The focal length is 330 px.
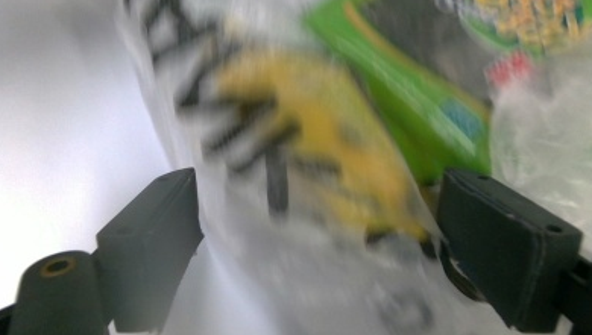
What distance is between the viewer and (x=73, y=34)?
0.523 feet

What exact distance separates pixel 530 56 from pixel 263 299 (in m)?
0.123

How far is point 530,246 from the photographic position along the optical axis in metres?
0.065

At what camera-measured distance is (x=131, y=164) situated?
0.130 meters

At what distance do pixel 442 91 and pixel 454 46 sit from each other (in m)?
0.022

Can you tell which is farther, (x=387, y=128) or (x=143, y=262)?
(x=387, y=128)

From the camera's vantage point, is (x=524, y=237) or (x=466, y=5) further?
(x=466, y=5)

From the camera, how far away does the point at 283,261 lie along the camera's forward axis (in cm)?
10.6

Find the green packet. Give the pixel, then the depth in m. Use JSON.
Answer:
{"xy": [422, 99], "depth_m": 0.108}

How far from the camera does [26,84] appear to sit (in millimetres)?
150

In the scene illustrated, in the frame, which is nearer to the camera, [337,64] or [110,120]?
[337,64]

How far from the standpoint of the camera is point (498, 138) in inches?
3.91

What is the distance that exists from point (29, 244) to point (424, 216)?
0.463 feet

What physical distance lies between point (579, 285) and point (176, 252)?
83mm

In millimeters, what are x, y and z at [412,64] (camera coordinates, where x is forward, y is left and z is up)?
(113, -40, 35)

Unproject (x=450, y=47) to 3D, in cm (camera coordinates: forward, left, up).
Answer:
(11.7, -5.4, 4.2)

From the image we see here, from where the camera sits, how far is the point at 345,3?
0.407 feet

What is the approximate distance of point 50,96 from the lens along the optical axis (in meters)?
0.147
